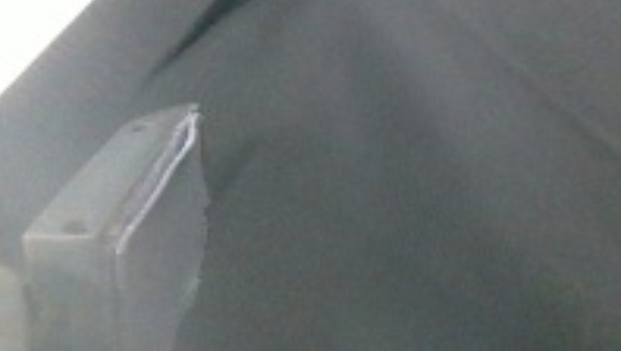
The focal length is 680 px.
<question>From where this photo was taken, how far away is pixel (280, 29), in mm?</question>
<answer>Around 175 mm</answer>
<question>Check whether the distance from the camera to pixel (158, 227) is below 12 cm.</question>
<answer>Yes</answer>
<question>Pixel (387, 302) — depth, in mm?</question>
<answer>Around 139 mm</answer>
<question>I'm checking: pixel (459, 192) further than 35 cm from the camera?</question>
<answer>No</answer>
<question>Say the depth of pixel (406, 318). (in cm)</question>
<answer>Around 13.7 cm</answer>
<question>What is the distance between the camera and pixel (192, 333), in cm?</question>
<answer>Around 13.9 cm</answer>
